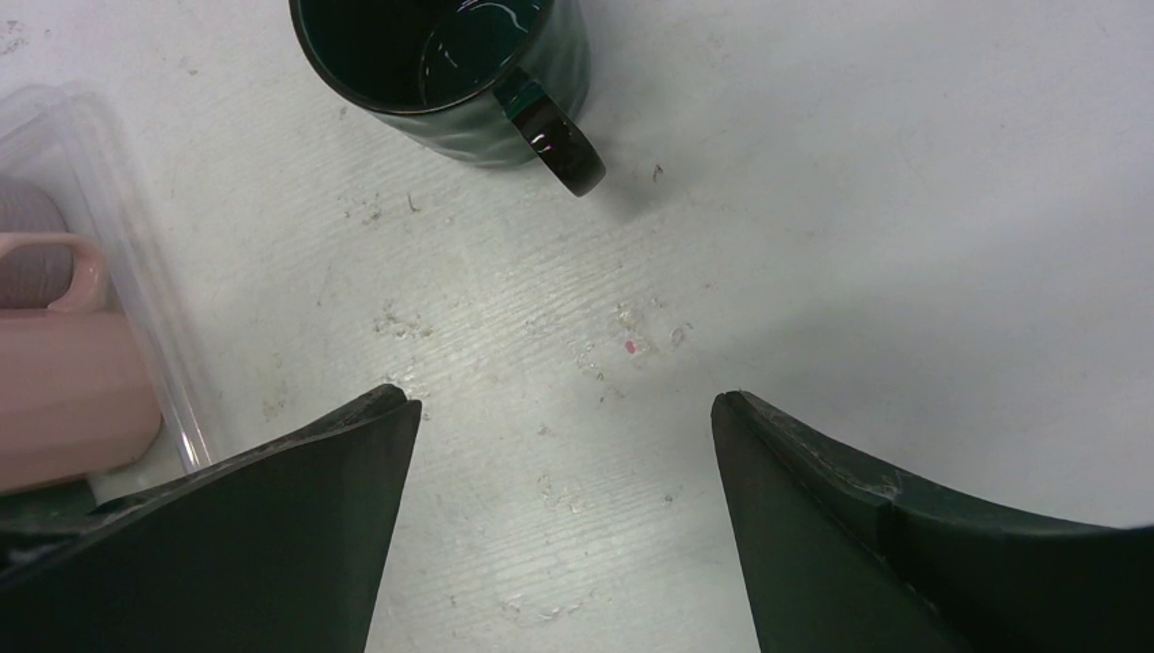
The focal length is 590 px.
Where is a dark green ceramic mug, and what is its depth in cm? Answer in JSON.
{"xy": [463, 68], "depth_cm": 26.2}
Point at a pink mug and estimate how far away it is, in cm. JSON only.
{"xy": [78, 400], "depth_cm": 25.4}
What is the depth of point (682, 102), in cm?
24.9
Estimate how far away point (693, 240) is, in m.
0.248
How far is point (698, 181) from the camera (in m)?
0.248
